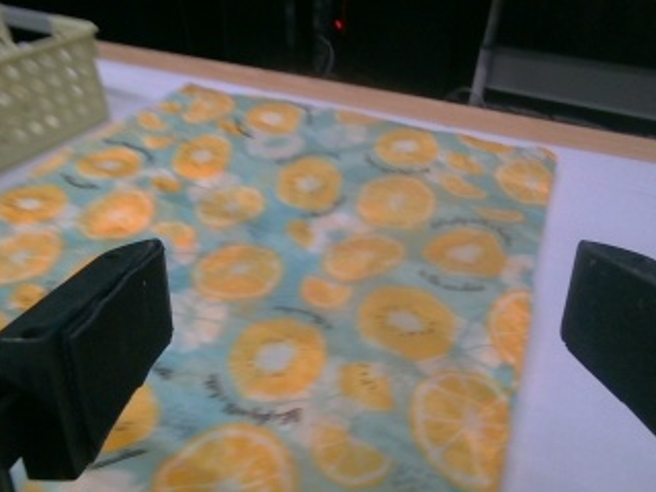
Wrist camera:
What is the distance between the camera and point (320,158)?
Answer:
Close to 33.8 cm.
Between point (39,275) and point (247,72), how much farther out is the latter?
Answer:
That's about 30.7 cm.
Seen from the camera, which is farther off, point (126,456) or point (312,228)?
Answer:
Point (312,228) is further.
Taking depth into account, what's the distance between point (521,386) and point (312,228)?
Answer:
Looks like 15.3 cm.
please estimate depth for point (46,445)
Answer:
Roughly 6.0 cm from the viewpoint.
